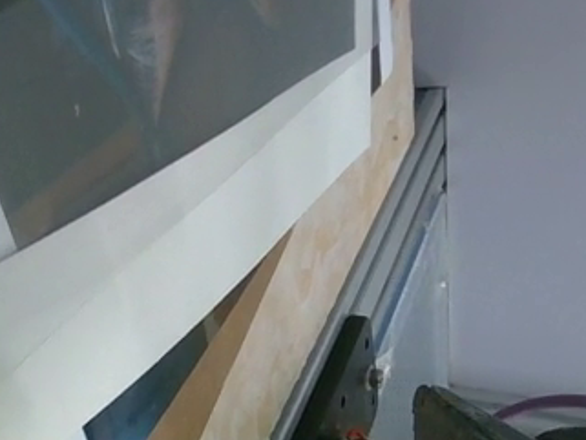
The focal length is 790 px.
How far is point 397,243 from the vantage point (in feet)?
1.565

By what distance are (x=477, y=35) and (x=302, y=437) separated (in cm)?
30.7

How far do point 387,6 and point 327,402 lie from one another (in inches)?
7.53

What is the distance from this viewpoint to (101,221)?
18.6cm

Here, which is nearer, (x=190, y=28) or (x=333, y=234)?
(x=190, y=28)

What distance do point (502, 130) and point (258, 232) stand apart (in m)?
0.330

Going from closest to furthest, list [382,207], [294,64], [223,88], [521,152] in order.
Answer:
[223,88]
[294,64]
[382,207]
[521,152]

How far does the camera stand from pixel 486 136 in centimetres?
56.9

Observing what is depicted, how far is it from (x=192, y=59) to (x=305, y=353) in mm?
167

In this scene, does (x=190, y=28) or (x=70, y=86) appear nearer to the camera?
(x=70, y=86)

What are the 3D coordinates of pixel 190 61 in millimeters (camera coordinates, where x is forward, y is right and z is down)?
(221, -29, -43)

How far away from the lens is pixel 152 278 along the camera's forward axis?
211 millimetres

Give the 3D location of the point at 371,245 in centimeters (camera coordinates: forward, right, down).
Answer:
(43.0, 4.0, 1.4)

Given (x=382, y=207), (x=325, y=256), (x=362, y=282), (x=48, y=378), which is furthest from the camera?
(x=382, y=207)

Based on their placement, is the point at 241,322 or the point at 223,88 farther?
the point at 241,322

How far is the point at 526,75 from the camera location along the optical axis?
0.536 meters

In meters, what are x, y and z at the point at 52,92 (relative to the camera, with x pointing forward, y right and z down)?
(0.165, -0.051, -0.027)

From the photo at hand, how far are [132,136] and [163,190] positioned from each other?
0.071 ft

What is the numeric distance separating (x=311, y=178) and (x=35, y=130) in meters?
0.174

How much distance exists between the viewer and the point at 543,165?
56.9cm

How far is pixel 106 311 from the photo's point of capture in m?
0.191

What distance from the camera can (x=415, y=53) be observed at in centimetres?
55.1

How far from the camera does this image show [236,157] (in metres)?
0.254
